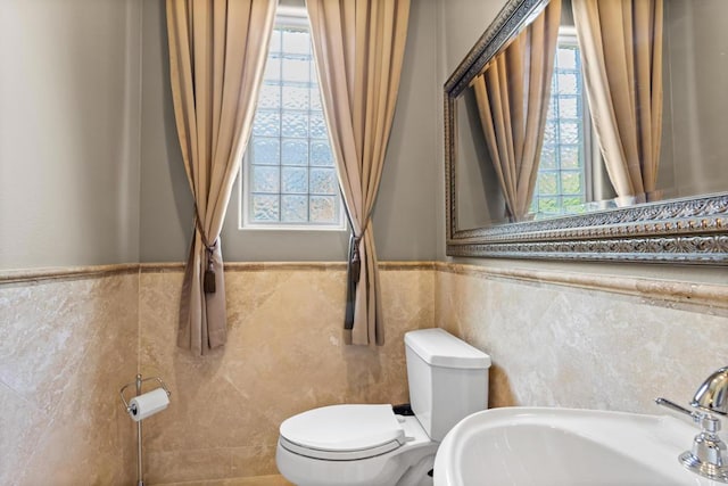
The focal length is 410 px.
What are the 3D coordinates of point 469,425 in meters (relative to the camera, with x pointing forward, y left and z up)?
(0.78, -0.20, -0.35)

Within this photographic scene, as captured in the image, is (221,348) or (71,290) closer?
(71,290)

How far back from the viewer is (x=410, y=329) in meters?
2.05

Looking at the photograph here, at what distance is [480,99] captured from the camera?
62.2 inches

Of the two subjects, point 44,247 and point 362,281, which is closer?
point 44,247

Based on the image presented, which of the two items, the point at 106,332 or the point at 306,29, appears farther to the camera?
the point at 306,29

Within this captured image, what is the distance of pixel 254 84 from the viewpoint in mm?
1922

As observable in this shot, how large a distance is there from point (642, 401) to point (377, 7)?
197 centimetres

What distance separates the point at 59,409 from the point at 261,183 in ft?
3.99

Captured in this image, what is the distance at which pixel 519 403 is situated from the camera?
129 cm

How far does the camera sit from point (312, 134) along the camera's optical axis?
6.88 feet

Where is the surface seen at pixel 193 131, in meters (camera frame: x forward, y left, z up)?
(1.86, 0.77, 0.51)

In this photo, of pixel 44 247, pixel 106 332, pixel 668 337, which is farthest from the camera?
pixel 106 332

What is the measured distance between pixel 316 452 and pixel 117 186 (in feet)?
4.29

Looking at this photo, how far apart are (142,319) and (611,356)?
1.84 m

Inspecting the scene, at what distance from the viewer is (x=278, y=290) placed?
1960 mm

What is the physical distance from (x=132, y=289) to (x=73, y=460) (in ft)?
2.27

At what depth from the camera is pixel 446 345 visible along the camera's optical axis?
5.18 feet

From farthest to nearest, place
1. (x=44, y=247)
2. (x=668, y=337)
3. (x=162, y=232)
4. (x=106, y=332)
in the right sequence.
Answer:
(x=162, y=232) > (x=106, y=332) > (x=44, y=247) > (x=668, y=337)

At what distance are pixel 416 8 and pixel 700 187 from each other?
1838 mm

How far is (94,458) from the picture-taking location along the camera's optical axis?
1.48 metres

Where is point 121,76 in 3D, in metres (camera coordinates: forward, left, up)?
(1.72, 1.02, 0.70)

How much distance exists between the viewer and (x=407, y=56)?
2115 mm
